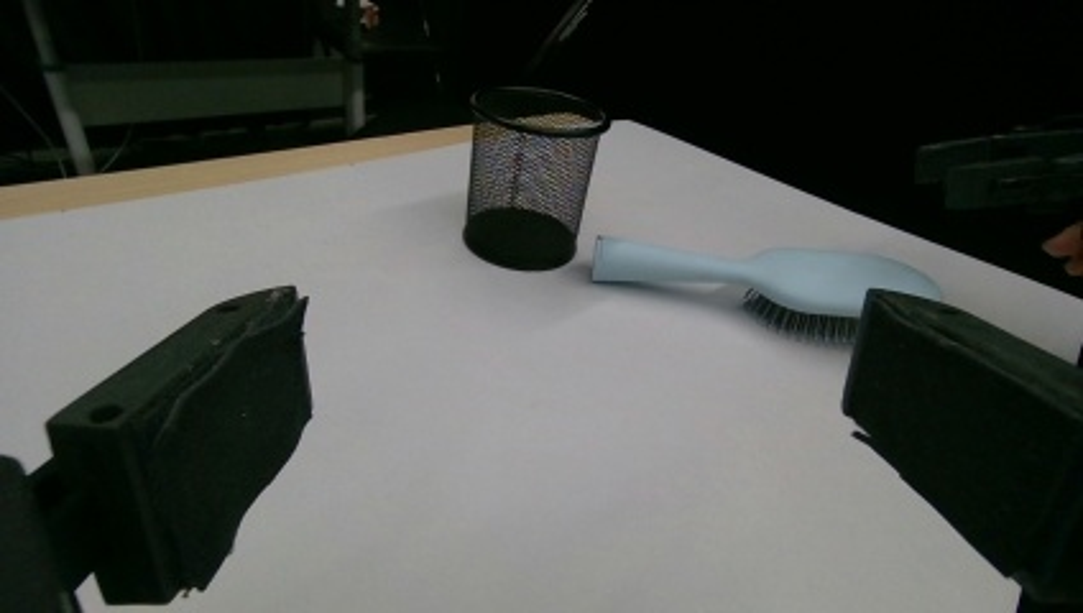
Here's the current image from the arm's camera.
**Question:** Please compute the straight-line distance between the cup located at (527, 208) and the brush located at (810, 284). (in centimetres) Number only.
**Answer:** 18

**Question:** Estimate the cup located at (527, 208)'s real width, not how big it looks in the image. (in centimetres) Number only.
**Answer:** 8

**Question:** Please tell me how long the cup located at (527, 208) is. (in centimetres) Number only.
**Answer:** 12

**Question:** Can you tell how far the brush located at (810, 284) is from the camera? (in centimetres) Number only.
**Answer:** 34

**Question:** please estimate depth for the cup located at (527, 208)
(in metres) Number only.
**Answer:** 0.35

